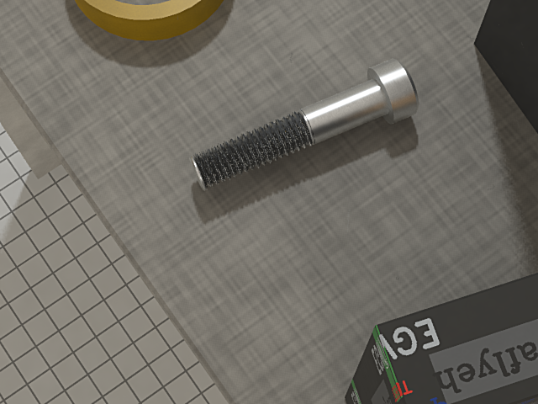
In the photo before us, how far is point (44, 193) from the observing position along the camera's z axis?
1.507 meters

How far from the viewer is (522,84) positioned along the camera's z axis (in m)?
0.541

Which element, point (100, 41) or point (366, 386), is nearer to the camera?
point (366, 386)

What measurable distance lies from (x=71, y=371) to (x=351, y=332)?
3.181ft

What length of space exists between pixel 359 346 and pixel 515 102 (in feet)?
0.509

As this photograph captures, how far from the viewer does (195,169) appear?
0.525m

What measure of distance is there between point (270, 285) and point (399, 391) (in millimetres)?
198

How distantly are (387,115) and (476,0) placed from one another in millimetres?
89

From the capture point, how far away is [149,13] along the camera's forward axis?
1.810 feet

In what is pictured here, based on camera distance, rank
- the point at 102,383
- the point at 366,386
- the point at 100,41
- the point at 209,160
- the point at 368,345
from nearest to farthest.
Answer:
the point at 368,345 < the point at 366,386 < the point at 209,160 < the point at 100,41 < the point at 102,383

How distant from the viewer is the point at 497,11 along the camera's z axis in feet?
1.721

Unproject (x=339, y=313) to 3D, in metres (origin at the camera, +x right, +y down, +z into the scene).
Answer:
(0.035, 0.055, 0.526)

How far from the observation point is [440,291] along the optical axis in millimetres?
529

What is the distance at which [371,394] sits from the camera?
0.407m

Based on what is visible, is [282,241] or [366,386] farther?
[282,241]

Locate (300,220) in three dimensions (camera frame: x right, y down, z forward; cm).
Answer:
(1.6, 0.9, 54.1)

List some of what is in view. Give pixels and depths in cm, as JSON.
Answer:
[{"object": "bolt", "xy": [313, 124], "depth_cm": 53.1}]

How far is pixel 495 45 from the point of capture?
0.546m
